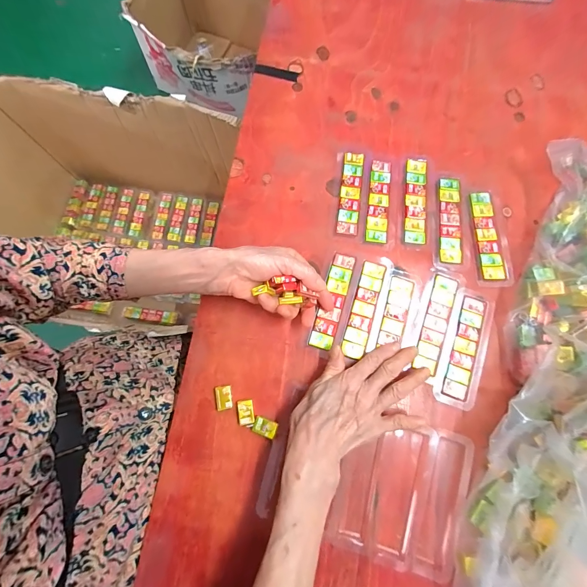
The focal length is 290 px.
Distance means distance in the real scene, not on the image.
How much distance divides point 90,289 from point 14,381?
11.0cm

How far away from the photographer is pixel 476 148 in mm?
423

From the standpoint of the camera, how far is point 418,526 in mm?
311

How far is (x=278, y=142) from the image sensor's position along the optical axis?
419 millimetres

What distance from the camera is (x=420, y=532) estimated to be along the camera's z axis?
0.309 metres

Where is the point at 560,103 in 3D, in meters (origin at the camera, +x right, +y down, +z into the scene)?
(0.401, -0.286, 0.441)

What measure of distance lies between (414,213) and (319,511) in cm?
34.8

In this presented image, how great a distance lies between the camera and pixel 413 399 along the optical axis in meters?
0.338

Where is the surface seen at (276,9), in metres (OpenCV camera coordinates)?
(-0.028, -0.463, 0.478)

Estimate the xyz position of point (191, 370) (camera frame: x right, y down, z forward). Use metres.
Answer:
(-0.118, 0.088, 0.339)

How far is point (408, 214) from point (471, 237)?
3.32 inches

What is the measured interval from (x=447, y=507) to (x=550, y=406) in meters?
0.155

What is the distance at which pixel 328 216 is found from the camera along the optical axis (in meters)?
0.387

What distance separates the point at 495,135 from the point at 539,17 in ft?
0.869

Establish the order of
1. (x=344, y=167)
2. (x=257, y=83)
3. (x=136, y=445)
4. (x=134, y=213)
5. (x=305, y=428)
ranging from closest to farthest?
1. (x=305, y=428)
2. (x=136, y=445)
3. (x=344, y=167)
4. (x=257, y=83)
5. (x=134, y=213)

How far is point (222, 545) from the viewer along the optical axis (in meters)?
0.305

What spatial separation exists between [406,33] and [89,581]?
2.645 feet

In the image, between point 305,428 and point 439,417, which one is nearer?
point 305,428

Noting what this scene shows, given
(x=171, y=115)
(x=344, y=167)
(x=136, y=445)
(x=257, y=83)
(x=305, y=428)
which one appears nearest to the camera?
(x=305, y=428)

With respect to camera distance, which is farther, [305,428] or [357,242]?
[357,242]

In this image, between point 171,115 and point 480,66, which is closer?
point 480,66

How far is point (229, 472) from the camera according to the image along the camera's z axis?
1.034 ft

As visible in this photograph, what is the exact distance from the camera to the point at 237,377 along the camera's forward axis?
338 mm
